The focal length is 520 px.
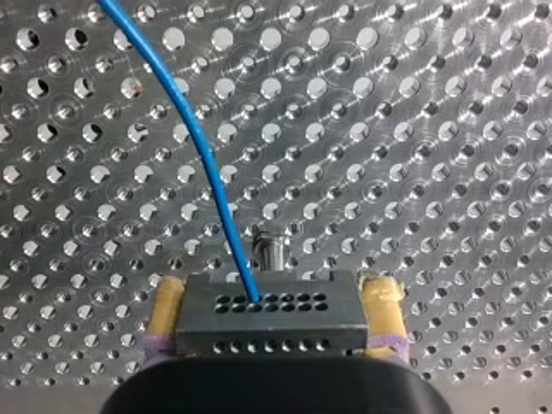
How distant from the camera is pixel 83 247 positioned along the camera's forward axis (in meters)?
0.262

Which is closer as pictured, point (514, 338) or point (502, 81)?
point (502, 81)

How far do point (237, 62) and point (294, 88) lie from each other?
27mm

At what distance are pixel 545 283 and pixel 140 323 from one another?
0.222 meters

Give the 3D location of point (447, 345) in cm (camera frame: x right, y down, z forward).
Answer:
(9.8, 8.0, 29.8)

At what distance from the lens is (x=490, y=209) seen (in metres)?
0.259

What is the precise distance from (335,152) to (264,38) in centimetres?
6.1

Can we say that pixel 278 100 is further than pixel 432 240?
No

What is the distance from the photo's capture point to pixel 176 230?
0.262m

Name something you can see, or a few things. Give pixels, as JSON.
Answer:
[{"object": "grey holed connector block", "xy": [269, 332]}]

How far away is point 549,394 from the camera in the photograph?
0.317m

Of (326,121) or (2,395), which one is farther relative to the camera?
(2,395)

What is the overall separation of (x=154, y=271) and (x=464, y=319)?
0.172 m

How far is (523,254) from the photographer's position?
27.2 centimetres

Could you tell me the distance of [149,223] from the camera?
256 mm

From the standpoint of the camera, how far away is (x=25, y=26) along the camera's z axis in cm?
21.4

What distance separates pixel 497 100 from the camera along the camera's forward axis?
0.236 m

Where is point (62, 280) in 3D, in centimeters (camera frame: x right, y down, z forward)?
(-11.1, 3.8, 27.0)
